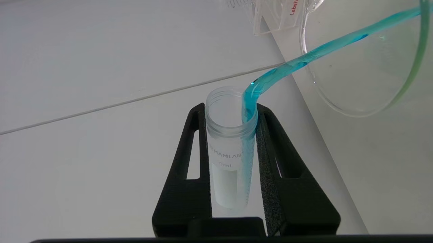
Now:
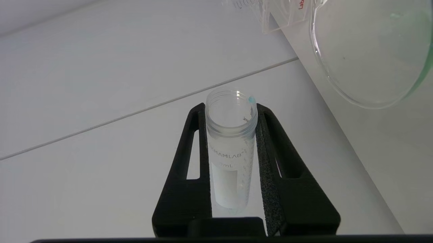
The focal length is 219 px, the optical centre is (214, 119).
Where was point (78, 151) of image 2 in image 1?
[56, 139]
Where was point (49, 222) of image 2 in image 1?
[19, 213]
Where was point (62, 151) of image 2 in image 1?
[38, 139]
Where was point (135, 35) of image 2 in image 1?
[124, 24]
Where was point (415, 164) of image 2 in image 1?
[385, 170]
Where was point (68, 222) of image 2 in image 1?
[40, 213]
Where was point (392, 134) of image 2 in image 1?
[367, 141]
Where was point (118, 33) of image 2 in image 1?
[106, 21]
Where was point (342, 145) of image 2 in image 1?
[321, 149]
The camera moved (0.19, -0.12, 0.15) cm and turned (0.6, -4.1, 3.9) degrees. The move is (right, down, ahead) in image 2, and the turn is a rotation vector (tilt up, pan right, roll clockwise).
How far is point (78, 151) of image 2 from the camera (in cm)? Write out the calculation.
In image 1: (56, 139)
Lens distortion: small
Without the rotation = (56, 139) rotated by (-0.6, 4.1, -3.9) degrees = (80, 150)
Shift in x = 80 - 78 = 2 px, too small to triangulate
Depth ~ 43.0 cm
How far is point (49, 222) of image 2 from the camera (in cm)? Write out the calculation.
In image 1: (19, 213)
Lens distortion: small
Without the rotation = (19, 213) rotated by (-0.6, 4.1, -3.9) degrees = (51, 222)
Shift in x = 51 - 49 = 2 px, too small to triangulate
Depth ~ 38.3 cm
